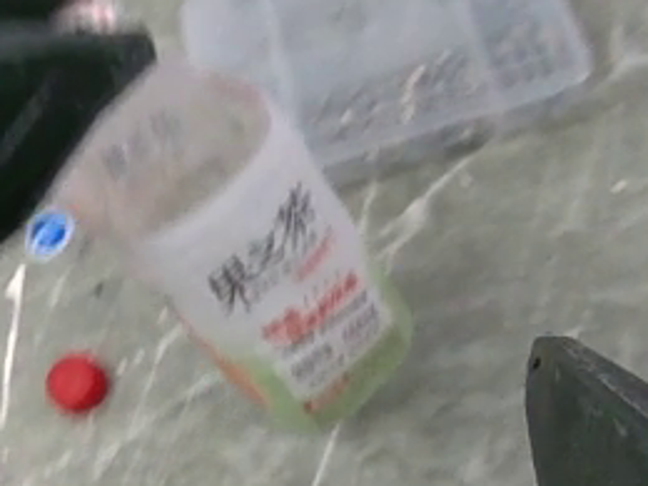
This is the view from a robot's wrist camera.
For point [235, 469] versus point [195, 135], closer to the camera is point [195, 135].
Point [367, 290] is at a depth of 43.0 cm.
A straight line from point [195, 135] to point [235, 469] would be 24.2 cm long.
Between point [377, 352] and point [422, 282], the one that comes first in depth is point [377, 352].
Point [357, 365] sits 45.3 cm from the camera.
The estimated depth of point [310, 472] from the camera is 52.7 cm.
